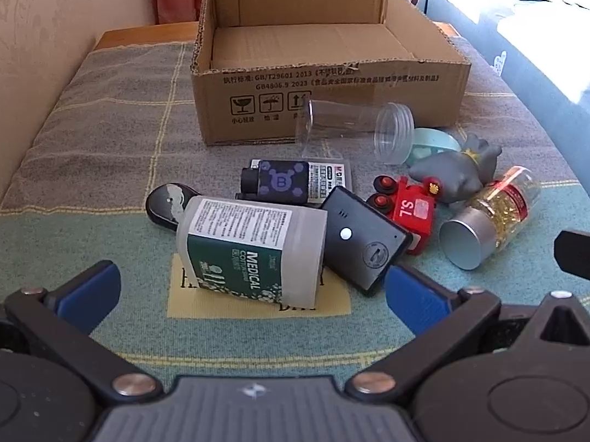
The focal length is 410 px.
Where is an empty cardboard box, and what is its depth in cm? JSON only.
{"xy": [330, 92], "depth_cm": 33.6}
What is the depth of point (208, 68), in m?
0.437
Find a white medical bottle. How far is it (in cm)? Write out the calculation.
Location: (253, 250)
Edge pixels: (175, 245), (322, 261)
Size in pixels = sqrt((322 - 175)**2 + (261 - 245)**2) = 148 px
Physical size ~ 8.3 cm
Distance = focal length * physical size / size in pixels = 410 * 8.3 / 148 = 23.0 cm
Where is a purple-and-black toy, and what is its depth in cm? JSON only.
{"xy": [275, 179], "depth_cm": 28.0}
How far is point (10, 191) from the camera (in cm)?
33.0
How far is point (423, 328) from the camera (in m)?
0.106
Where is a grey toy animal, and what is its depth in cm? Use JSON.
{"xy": [458, 171], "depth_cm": 27.8}
